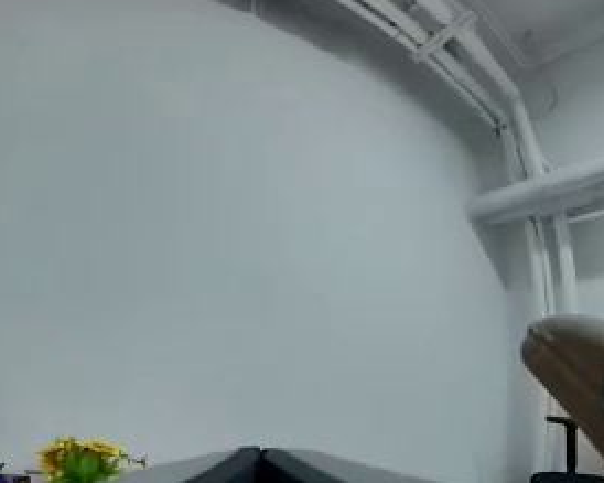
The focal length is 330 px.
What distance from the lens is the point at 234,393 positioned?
3.098 ft

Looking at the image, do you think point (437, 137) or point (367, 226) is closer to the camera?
point (367, 226)

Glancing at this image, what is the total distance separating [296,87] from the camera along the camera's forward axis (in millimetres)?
1482

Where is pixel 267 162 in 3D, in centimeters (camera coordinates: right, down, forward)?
(-12.6, -30.4, 126.3)

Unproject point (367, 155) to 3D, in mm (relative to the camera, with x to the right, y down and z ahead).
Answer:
(320, -425, 1644)

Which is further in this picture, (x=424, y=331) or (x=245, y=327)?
(x=424, y=331)

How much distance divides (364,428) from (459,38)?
204.4 cm

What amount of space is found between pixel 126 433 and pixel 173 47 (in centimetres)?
133.8

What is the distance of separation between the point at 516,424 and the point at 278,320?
2.174 meters

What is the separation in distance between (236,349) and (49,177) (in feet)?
2.511

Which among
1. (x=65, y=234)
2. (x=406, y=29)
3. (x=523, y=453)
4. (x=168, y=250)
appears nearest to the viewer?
(x=65, y=234)

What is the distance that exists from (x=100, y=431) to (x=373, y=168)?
5.113 ft

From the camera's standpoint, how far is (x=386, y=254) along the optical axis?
60.76 inches

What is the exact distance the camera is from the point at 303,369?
111.5 centimetres

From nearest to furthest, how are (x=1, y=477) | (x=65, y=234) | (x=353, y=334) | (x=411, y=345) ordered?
1. (x=1, y=477)
2. (x=65, y=234)
3. (x=353, y=334)
4. (x=411, y=345)

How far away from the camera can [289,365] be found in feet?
3.574

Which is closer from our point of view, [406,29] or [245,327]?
[245,327]

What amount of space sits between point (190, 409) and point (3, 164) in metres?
0.894

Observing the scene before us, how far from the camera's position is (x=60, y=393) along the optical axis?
2.169ft

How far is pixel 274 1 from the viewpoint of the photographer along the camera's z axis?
5.216 feet

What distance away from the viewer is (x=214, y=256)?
40.65 inches

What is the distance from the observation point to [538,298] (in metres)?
1.952

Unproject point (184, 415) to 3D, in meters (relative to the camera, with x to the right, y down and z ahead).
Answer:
(-0.335, 0.499, 0.833)
